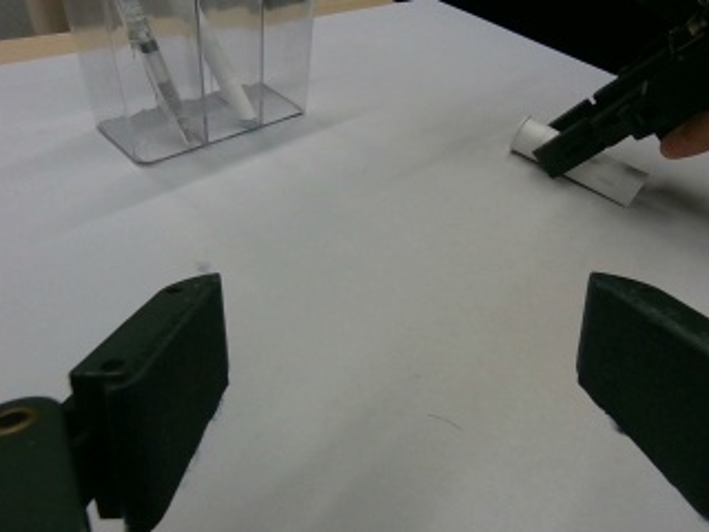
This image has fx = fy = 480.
[request] Depth check: which is nearer the camera, pixel x=577, y=464 or pixel x=395, y=213?
[reply] Pixel x=577, y=464.
[request] Depth check: which is nearer the camera, pixel x=326, y=444 or pixel x=397, y=269?
[reply] Pixel x=326, y=444.
[request] Depth check: which is nearer the camera, pixel x=348, y=140 or pixel x=404, y=307?
[reply] Pixel x=404, y=307.
[request] Please estimate how far pixel x=577, y=464 lies from pixel x=404, y=307. Measure in meters.
[reply] 0.095 metres.
[request] Compute the norm of the vector from pixel x=348, y=140 to pixel x=326, y=444. Measure in meters.
[reply] 0.216 metres.
[request] Give me the depth of pixel x=56, y=333. Measure in meters.
[reply] 0.190 metres.
[request] how far is pixel x=56, y=333 from pixel x=397, y=269 in real life
Measure in meters.
[reply] 0.151 metres.
